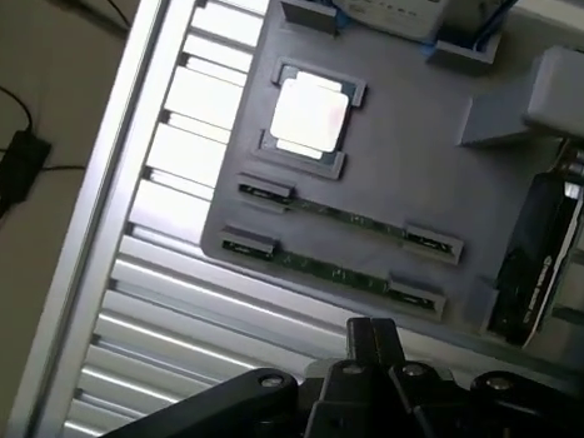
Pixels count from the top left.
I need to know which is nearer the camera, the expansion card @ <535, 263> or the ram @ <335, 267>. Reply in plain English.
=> The expansion card is closer.
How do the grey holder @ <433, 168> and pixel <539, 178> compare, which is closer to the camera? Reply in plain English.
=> Closer: pixel <539, 178>
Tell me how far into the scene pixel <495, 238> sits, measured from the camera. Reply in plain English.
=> It's 30.8 cm away.
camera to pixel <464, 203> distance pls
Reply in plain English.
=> 30.8 cm or so.
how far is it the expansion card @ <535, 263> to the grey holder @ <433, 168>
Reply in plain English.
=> That's roughly 9.3 cm.
